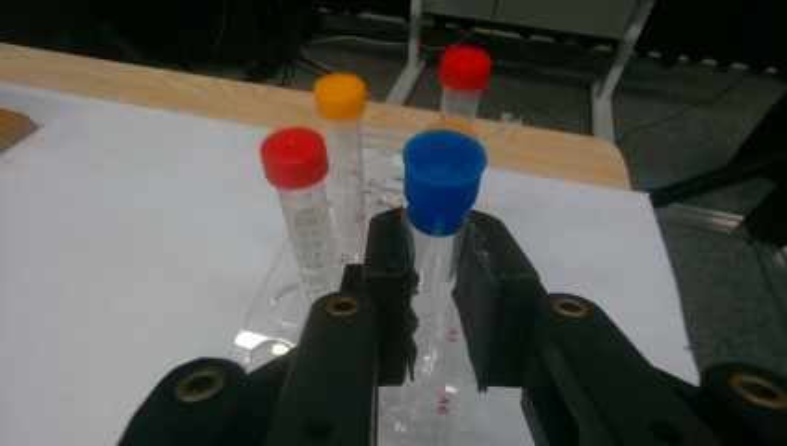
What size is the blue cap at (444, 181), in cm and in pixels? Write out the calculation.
Physical span ≈ 1.9 cm
Edge pixels: (444, 131), (444, 235)
Apparent span = 235 - 131 = 104 px
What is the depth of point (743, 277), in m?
1.030
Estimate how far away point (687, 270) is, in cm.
104.5
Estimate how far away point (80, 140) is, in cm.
33.0
